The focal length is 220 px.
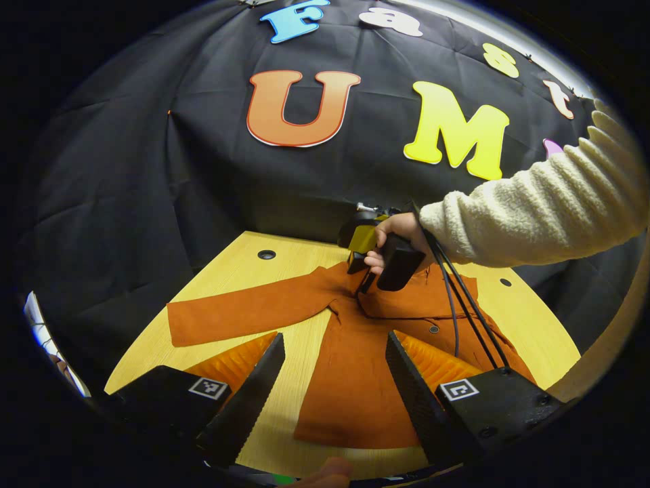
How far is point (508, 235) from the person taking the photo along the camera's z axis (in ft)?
0.47

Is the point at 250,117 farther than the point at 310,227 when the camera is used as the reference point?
No

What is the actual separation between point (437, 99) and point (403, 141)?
198 millimetres

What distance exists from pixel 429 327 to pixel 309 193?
0.49 m

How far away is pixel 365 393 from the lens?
233mm

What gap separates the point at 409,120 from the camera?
460 millimetres

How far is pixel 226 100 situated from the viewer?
45.0 cm

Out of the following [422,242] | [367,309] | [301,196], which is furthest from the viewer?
[301,196]

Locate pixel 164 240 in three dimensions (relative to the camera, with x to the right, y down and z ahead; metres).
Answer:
(-0.511, -0.018, 0.547)

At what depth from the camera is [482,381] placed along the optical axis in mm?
56

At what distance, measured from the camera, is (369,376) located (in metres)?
0.27

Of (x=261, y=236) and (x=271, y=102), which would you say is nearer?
(x=271, y=102)

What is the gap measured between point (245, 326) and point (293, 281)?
0.597ft

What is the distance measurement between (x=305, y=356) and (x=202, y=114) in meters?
0.74

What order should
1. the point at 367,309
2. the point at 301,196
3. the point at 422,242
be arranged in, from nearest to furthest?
the point at 422,242
the point at 367,309
the point at 301,196

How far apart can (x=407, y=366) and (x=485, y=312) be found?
0.52 metres

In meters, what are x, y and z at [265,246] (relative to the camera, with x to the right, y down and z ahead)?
(-0.189, 0.008, 0.665)

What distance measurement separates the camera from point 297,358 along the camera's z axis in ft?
0.97

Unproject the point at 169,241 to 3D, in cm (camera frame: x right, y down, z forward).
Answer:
(-50.1, -1.3, 56.5)

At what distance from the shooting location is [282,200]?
62.6 centimetres

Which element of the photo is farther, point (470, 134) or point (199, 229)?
point (199, 229)

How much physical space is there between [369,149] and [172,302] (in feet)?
2.02

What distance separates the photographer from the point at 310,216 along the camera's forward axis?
653 mm
